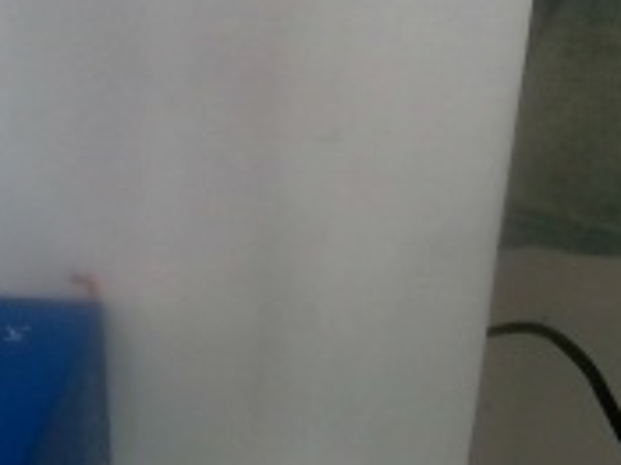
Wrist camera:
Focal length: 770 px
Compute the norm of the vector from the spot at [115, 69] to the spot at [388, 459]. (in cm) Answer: 17.9 centimeters
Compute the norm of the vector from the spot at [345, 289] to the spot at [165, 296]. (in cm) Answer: 6.5 centimeters
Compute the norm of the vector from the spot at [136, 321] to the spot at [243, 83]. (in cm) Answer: 9.6 centimeters
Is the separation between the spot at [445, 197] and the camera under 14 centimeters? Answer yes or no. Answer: no
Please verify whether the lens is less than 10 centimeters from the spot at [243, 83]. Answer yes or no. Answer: no
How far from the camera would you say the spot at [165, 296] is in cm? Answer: 27.7 centimeters
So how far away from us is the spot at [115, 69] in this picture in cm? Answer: 24.7 centimeters
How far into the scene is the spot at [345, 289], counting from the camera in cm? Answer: 28.0 centimeters
